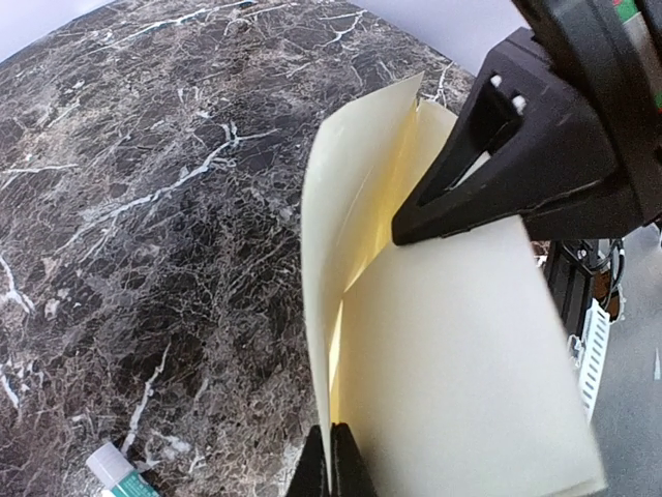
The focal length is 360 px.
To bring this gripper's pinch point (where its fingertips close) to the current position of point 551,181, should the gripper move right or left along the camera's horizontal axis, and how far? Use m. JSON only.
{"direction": "right", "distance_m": 0.054}

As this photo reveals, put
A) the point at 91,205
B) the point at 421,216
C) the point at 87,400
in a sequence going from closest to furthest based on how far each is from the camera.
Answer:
the point at 421,216, the point at 87,400, the point at 91,205

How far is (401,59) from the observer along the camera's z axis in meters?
0.45

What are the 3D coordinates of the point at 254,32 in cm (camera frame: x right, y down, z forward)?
(-8.9, -28.7, 40.4)

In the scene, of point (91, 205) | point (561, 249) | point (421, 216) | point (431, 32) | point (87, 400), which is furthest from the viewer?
point (431, 32)

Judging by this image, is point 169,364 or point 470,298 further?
point 169,364

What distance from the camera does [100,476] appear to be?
0.15 m

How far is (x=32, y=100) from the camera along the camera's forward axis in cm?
27.8

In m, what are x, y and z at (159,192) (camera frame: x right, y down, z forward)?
(-0.134, -0.048, 0.270)

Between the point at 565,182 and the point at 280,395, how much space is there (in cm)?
21.0

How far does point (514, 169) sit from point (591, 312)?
1.224ft

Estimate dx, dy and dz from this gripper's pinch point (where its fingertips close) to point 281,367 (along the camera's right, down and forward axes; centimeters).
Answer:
(-3.0, 2.6, 14.2)

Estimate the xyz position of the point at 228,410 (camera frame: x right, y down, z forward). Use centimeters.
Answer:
(-6.2, 10.5, 21.2)

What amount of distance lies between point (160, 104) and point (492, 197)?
0.34 metres

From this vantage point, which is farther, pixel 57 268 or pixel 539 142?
pixel 57 268

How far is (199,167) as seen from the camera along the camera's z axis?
289 mm

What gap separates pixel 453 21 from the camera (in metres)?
0.50

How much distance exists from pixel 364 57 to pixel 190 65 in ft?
0.75

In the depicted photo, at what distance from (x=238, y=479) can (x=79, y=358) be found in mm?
136

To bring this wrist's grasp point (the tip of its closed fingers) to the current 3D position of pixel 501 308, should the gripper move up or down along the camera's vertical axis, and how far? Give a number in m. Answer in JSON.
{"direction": "up", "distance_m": 0.039}

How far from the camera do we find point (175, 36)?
1.210 ft

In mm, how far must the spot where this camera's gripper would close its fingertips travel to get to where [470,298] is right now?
56

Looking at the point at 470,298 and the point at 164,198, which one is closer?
the point at 470,298

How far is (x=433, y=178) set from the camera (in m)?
0.12

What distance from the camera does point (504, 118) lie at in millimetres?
103

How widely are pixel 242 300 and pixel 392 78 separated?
1.135 feet

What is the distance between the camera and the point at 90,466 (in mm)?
155
